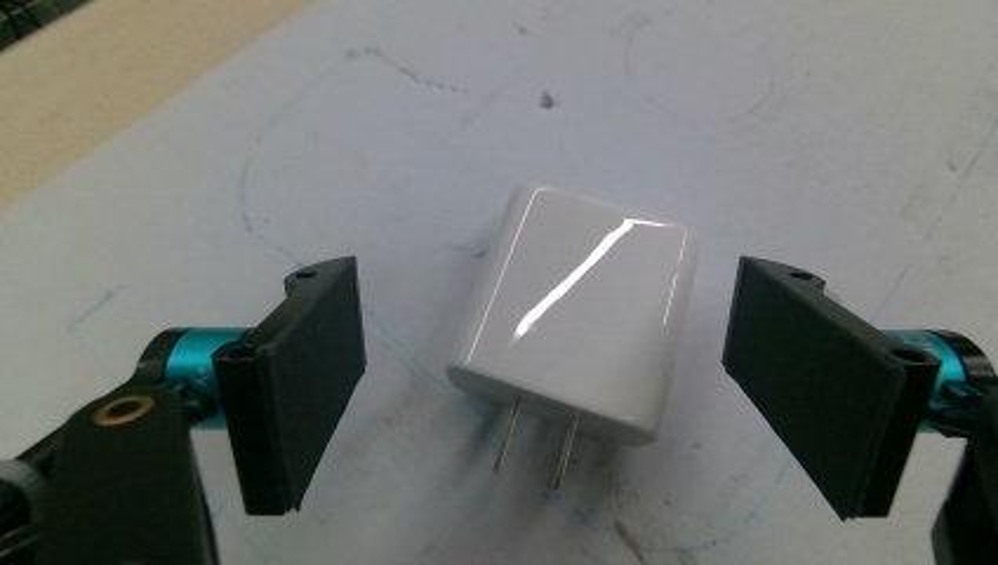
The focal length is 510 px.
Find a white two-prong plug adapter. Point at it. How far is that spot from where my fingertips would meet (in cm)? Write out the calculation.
Where the fingertips would meet: at (545, 311), depth ≈ 11.2 cm
White two-prong plug adapter: at (580, 318), depth ≈ 11.0 cm
Forward = object depth − fingertip depth = 11.0 − 11.2 = -0.2 cm
Right of the fingertips ≈ 0.7 cm
Down from the fingertips ≈ 0.1 cm
Straight-line distance = √(forward² + right² + down²) = √((-0.2)² + 0.7² + 0.1²) = 0.7 cm
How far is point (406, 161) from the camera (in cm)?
15.7
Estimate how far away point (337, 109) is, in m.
0.166
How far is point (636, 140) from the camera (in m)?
0.161
